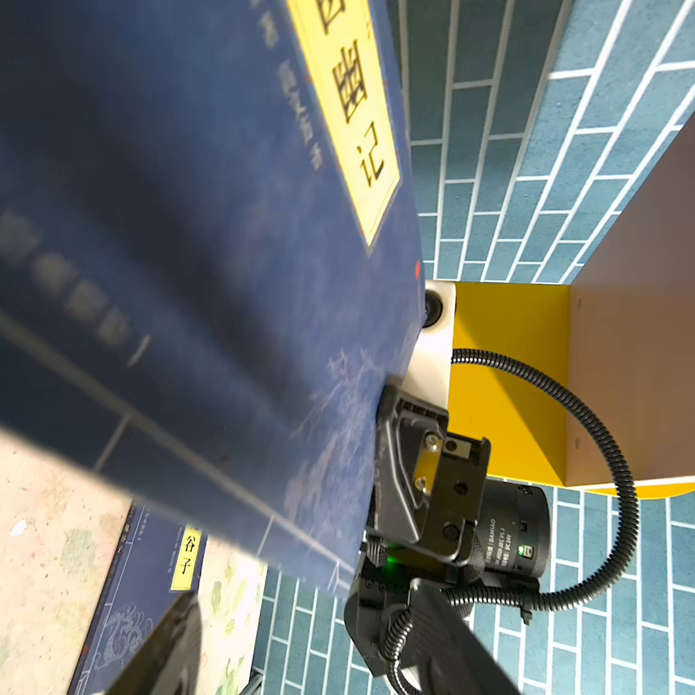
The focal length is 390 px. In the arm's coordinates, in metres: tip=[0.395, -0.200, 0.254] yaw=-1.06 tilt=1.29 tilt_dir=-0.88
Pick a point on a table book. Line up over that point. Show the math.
Table book: at (152, 577)
Where the gripper would land: left of the image
Offset right in the image ≈ 0.195 m
Offset up in the image ≈ -0.231 m
Image right, in the arm's axes = (cos(yaw), sin(yaw)) = (cos(-1.06), sin(-1.06)) = (0.489, -0.872)
Image up, in the arm's axes = (-sin(yaw), cos(yaw)) = (0.872, 0.489)
Move = offset right · image right + offset up · image up = 0.195 · (0.489, -0.872) + (-0.231) · (0.872, 0.489) = (-0.106, -0.283) m
Target = tip + move = (0.395, -0.200) + (-0.106, -0.283) = (0.289, -0.483) m
Length of the move = √((-0.106)² + (-0.283)²) = 0.302 m
Lined up already (within 0.02 m)? 0.302 ≥ 0.02, so no
